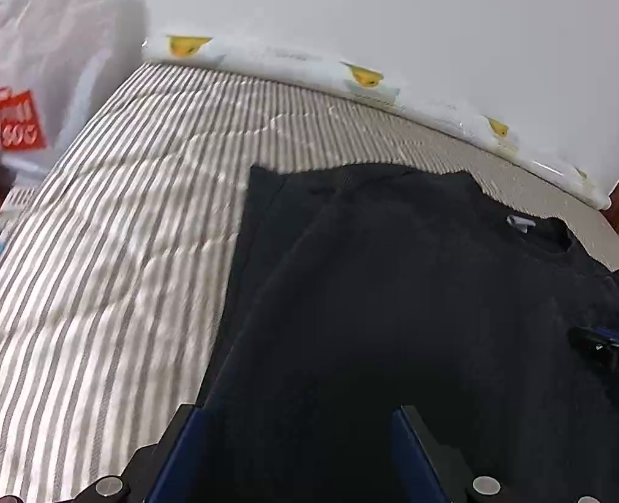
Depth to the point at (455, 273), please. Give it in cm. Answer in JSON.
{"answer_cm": 25.4}
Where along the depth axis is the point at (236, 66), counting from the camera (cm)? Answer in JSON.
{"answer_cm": 44.6}
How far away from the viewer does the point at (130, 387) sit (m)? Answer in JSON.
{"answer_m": 0.149}
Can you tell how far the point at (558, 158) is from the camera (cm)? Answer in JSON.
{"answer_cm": 59.6}
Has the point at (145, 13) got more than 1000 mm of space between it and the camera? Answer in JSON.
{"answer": false}
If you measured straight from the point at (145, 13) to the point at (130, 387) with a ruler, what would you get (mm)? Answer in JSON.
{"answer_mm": 511}
